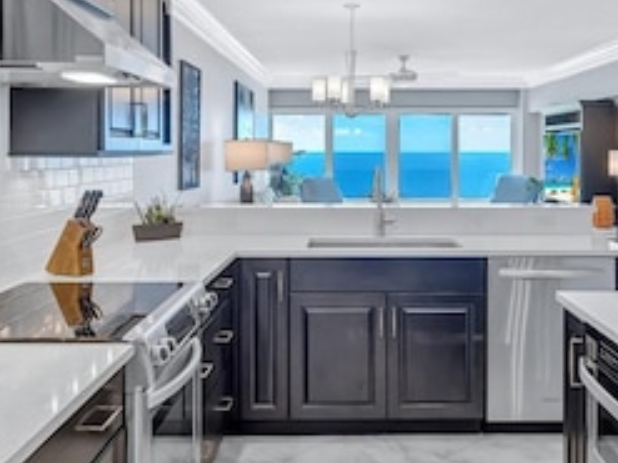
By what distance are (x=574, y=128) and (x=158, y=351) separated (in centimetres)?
898

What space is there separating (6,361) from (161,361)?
0.44 meters

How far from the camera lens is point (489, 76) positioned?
453 inches

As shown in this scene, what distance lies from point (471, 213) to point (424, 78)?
25.5ft

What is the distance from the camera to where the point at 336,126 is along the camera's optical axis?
12.9 m

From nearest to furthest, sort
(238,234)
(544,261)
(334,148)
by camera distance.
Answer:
(544,261) → (238,234) → (334,148)

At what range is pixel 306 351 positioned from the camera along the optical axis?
149 inches

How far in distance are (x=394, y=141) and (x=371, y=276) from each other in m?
9.10

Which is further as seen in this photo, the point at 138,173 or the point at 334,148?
the point at 334,148

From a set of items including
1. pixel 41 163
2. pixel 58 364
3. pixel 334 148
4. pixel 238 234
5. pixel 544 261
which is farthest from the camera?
pixel 334 148

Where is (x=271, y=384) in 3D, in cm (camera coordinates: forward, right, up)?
(380, -17, -73)

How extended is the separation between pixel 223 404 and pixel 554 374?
1597 mm

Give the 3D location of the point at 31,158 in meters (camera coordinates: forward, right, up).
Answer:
(2.94, -1.04, 0.28)

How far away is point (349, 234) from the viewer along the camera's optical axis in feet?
14.4

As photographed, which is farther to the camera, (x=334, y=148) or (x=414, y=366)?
(x=334, y=148)

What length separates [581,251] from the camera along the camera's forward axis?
3.68m

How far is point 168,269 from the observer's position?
10.1 ft

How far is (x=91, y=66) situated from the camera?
2.06 m

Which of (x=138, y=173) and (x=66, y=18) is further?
(x=138, y=173)

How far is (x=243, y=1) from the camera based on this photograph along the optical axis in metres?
5.67

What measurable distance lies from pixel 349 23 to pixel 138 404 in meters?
5.39

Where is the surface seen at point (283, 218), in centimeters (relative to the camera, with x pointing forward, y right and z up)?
(431, -13, 8)

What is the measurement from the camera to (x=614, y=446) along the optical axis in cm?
198
